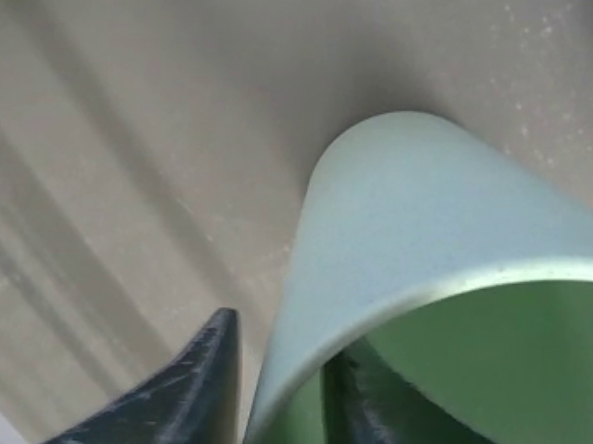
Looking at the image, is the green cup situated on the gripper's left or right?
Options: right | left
right
